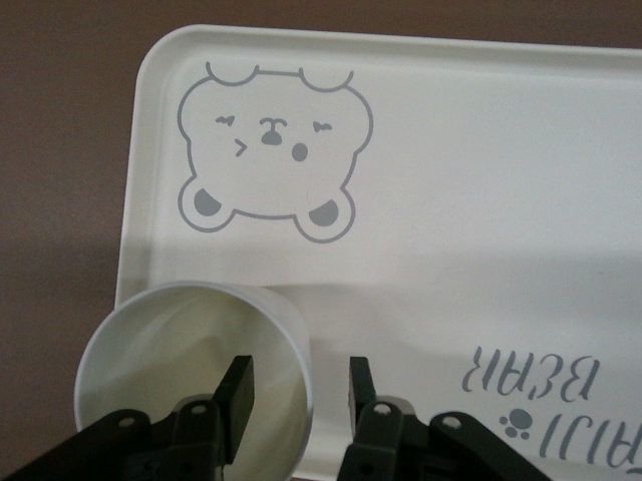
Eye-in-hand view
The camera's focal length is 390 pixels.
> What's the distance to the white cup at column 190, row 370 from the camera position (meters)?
Approximately 0.176 m
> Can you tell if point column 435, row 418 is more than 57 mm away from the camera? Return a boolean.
True
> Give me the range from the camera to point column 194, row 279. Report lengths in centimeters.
Approximately 20.7 cm
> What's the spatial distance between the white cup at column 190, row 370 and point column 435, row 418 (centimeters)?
Approximately 11.4 cm
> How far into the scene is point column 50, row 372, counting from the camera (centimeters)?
Approximately 21.6 cm
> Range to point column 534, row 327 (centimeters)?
Approximately 19.4 cm
